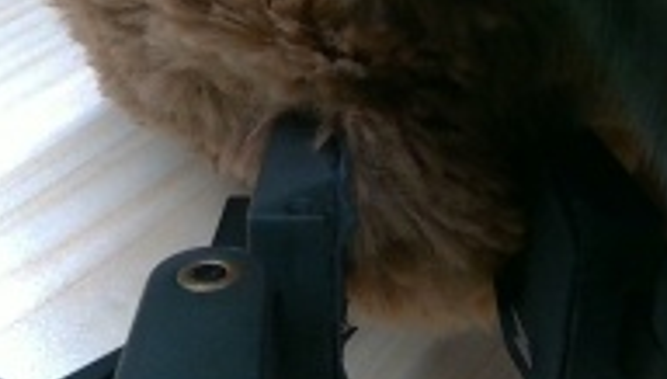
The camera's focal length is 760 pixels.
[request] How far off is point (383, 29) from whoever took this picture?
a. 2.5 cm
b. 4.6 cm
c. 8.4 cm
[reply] c
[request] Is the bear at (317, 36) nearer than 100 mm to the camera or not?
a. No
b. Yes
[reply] b
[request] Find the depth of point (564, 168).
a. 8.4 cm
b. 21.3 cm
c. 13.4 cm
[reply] a
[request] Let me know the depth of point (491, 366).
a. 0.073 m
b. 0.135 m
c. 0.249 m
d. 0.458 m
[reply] b
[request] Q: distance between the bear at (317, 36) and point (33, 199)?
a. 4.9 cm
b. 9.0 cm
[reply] b
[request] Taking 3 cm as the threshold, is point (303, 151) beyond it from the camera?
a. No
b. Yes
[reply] b
